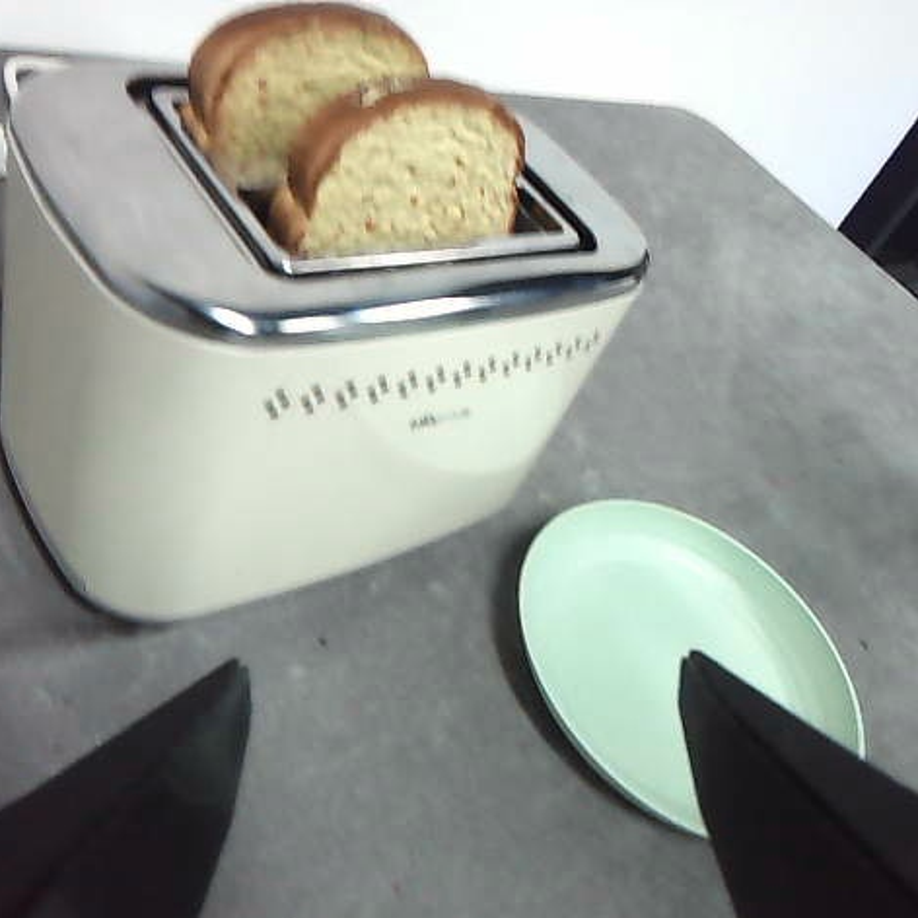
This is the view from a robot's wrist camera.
Q: in the gripper's frame, how should the end effector translate to align with the bread?
A. 2.3 cm right / 5.8 cm up B. 2.3 cm left / 5.8 cm up C. 2.3 cm right / 5.8 cm down D. 2.3 cm left / 5.8 cm down
Answer: B
What forward advance puts the fingertips level with the bread?
A. 38.3 cm B. 24.0 cm
Answer: B
What is the depth gap between the gripper fingertips and the toaster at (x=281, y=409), along the approach direction only?
A. 29.8 cm B. 48.5 cm C. 18.2 cm
Answer: C
Is the gripper currently to the right of the toaster, so that it must move left?
A. Yes B. No
Answer: A
